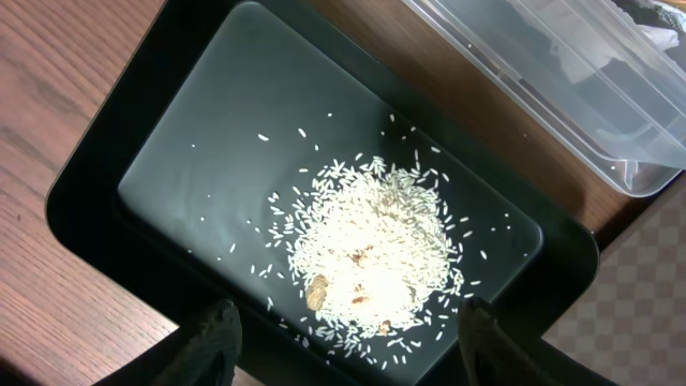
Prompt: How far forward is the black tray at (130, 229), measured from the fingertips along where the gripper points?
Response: 12.7 centimetres

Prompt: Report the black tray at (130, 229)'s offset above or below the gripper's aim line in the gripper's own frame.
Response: down 5.2 centimetres

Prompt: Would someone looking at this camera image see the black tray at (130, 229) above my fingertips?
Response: yes

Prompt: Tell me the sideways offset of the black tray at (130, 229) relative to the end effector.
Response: left 14.4 centimetres

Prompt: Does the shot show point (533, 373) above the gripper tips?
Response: no

